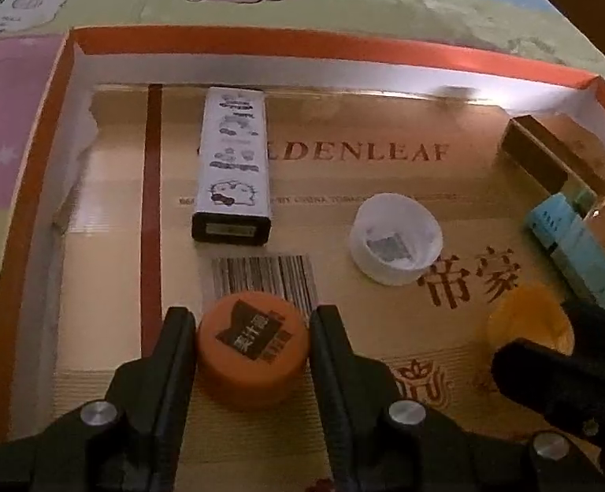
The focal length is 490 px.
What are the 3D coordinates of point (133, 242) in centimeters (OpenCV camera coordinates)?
(-5.5, -0.1, 15.3)

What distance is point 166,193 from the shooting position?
0.167m

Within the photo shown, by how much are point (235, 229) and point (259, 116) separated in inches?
2.26

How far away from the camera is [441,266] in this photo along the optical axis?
0.172m

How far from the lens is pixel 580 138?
0.821 ft

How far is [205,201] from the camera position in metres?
0.150

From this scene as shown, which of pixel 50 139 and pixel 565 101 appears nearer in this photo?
pixel 50 139

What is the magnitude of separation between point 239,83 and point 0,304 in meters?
0.150

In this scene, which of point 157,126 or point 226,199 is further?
point 157,126

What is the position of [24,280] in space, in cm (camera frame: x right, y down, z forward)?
(-7.7, 1.1, 11.8)

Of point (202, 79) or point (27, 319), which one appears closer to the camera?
point (27, 319)

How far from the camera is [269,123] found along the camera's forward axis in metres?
0.204

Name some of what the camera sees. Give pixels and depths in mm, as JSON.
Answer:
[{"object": "orange lid", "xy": [254, 348], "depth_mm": 122}]

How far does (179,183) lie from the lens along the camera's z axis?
0.171 meters

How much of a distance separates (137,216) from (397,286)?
0.302ft

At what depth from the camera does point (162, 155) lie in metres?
0.180

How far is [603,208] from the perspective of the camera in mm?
215
